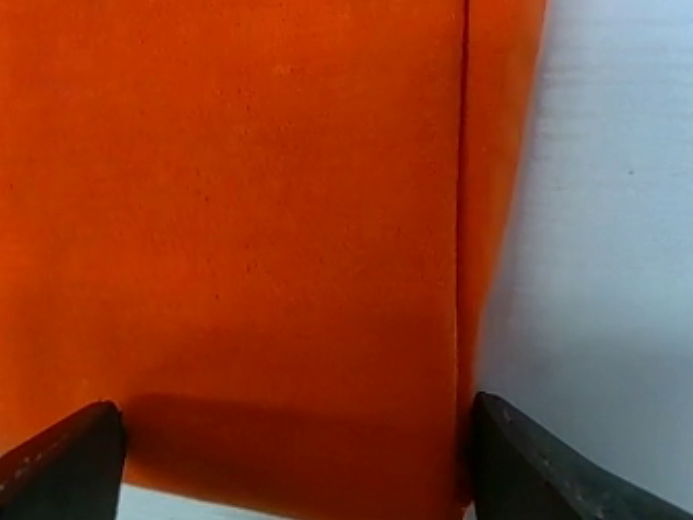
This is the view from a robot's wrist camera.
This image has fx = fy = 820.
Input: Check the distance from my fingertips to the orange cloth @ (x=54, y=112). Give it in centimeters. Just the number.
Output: 7.1
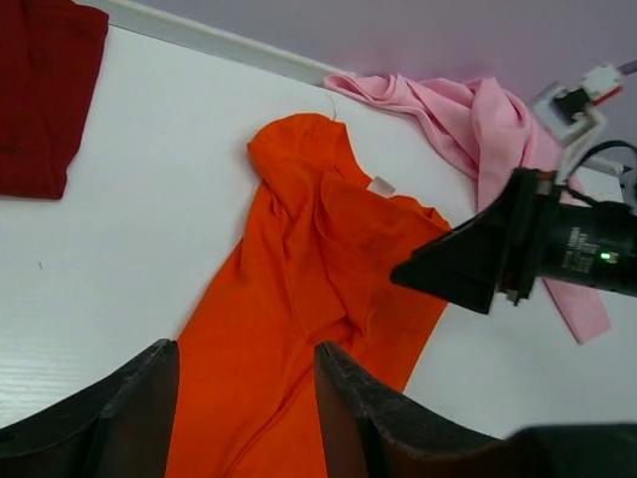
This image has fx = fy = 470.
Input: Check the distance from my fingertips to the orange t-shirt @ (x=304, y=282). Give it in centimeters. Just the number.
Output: 30.3
